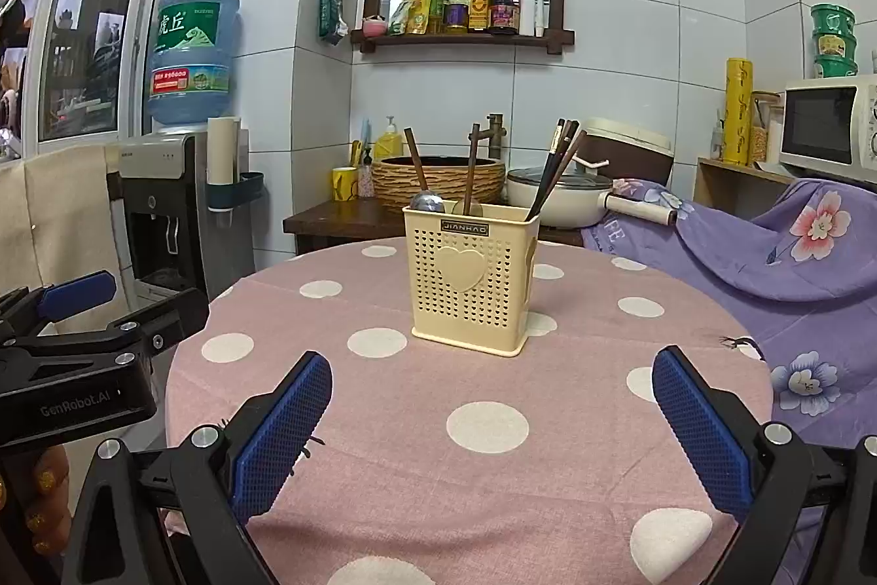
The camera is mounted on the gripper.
When the cream perforated utensil holder at x=469, y=264 is moved to the microwave at x=819, y=143, does it go right or left in the photo?
right
With respect to the microwave at x=819, y=143, where is the cream perforated utensil holder at x=469, y=264 in depth from the camera: closer or farther?
closer
Does the width of the cream perforated utensil holder at x=469, y=264 exceed 10 centimetres? Return a boolean.
True
As the frame is displayed, does the cream perforated utensil holder at x=469, y=264 sit down or up from the microwave at x=819, y=143?
down
